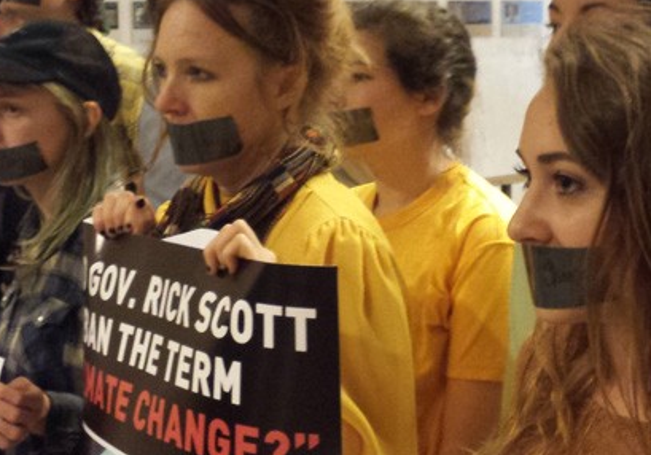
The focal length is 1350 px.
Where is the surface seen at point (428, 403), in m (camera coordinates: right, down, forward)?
(0.18, 0.30, 2.34)

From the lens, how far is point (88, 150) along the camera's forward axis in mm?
2449

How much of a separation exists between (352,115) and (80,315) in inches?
26.3

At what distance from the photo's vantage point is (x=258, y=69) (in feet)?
6.13

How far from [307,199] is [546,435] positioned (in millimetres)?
491

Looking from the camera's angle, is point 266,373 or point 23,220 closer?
point 266,373

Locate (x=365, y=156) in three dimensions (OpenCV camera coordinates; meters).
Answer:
(0.08, -0.13, 2.56)

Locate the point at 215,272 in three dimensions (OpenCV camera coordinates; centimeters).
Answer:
(-14, 6, 167)

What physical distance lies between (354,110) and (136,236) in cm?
83

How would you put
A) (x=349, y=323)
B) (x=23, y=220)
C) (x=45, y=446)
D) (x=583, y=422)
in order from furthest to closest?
(x=23, y=220) > (x=45, y=446) > (x=349, y=323) > (x=583, y=422)

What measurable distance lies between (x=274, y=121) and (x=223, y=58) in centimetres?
12

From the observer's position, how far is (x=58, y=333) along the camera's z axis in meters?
2.24

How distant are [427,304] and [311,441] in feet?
2.53

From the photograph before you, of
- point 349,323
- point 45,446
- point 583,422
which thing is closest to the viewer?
point 583,422

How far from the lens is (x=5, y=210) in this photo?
9.14 feet

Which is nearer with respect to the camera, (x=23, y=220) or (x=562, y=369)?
(x=562, y=369)

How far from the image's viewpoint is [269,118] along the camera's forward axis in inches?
74.1

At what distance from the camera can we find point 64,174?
2413 mm

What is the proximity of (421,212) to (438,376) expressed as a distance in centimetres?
31

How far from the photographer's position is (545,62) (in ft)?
4.60

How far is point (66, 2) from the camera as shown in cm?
375

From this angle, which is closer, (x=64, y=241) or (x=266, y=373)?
(x=266, y=373)

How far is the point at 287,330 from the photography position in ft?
5.20
